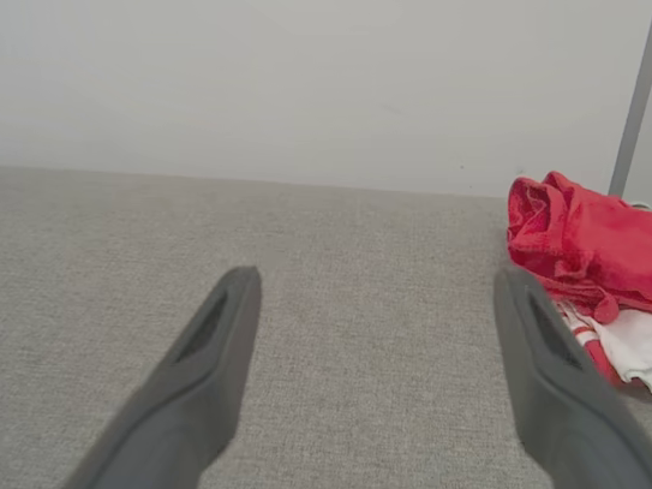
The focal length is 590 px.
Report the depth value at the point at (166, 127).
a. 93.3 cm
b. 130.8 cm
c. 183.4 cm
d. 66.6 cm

d

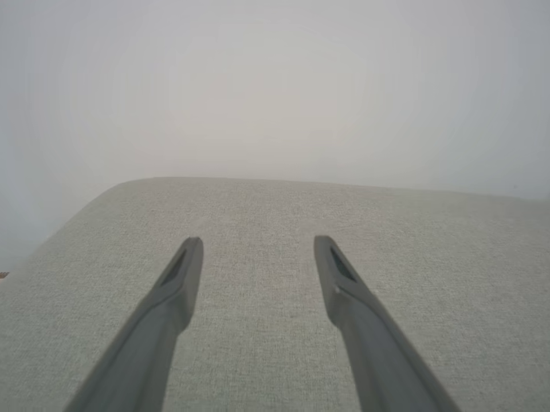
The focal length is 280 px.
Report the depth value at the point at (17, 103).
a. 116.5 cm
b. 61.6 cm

b

